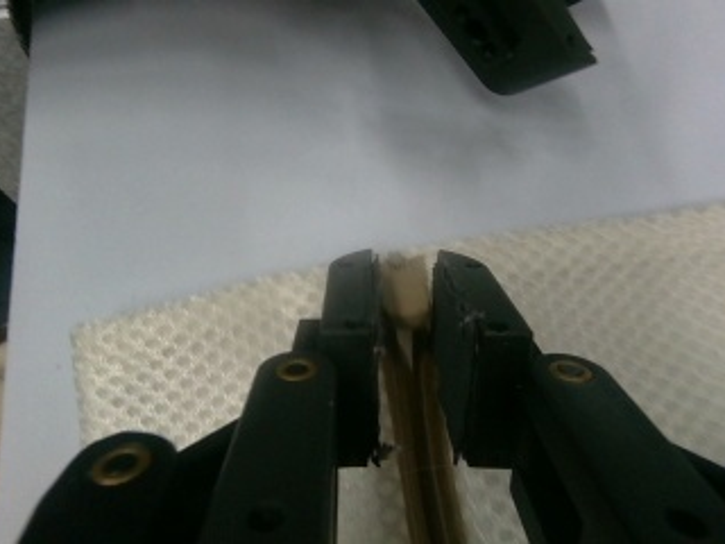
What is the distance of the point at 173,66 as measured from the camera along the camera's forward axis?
158 millimetres

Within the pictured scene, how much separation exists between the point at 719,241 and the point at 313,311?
0.342 feet

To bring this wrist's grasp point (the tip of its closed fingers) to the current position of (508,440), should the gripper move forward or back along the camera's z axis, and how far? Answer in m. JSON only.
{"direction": "back", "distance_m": 0.041}

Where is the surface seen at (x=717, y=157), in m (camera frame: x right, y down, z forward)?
(0.099, -0.032, 0.138)

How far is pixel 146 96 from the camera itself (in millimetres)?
154

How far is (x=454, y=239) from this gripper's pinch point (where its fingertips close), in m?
0.03

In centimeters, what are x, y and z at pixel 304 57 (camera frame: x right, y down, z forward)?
(-1.8, -6.8, 15.6)

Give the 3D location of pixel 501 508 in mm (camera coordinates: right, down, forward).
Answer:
(29, 49, 101)

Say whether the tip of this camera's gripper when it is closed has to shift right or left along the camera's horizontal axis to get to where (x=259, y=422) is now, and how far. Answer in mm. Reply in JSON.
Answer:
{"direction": "left", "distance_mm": 19}

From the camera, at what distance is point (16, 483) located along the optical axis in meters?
0.12

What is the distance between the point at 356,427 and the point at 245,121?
0.358 feet

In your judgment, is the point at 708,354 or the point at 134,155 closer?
the point at 708,354

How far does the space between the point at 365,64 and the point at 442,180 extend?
4.7cm

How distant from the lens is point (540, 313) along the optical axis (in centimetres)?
12.3

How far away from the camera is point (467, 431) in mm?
72

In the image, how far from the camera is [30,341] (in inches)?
5.08

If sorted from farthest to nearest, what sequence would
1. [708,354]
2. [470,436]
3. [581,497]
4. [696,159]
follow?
[696,159]
[708,354]
[470,436]
[581,497]

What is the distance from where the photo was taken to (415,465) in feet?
0.32

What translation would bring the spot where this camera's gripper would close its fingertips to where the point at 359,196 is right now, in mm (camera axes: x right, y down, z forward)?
(-8, -28, 26)

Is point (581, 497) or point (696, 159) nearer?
point (581, 497)

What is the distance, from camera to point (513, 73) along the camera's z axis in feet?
0.41

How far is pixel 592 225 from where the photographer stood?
0.13 metres

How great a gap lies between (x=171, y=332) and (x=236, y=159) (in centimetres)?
5.4

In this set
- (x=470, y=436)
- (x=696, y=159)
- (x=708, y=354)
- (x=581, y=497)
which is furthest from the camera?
(x=696, y=159)

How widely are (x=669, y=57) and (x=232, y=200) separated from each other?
5.44 inches

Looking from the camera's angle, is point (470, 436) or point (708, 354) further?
point (708, 354)

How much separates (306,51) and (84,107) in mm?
73
